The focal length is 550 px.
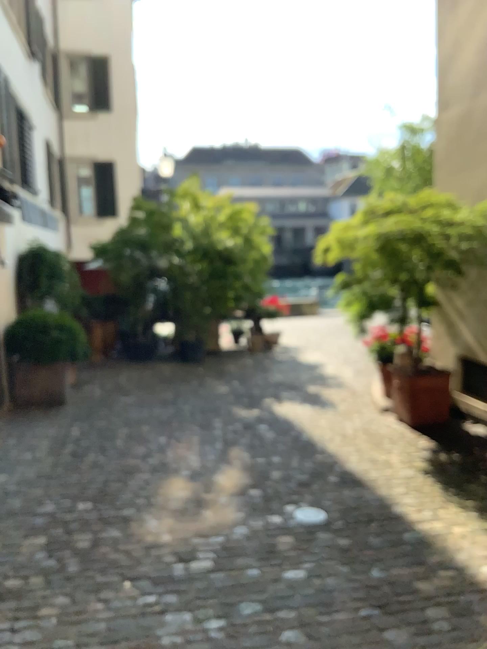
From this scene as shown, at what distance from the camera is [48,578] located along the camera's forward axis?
2711 millimetres

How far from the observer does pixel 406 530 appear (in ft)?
10.5

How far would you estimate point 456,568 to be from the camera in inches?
109

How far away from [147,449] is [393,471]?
2.09 meters

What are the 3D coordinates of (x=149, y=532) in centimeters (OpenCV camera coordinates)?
(-55, 122, 319)

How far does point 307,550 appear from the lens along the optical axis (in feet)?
9.69

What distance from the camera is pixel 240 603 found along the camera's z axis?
246 centimetres

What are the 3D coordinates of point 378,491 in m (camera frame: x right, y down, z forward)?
(0.91, 1.16, 3.76)

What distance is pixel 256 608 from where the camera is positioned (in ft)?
7.95

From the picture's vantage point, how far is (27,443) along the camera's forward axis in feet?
16.2

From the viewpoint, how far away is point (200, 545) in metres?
3.03

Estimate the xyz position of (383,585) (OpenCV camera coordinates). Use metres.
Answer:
(0.66, 1.25, 2.61)

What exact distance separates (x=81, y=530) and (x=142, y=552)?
0.50m

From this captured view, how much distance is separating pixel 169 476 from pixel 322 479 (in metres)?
1.13

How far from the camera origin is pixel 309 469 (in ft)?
14.1
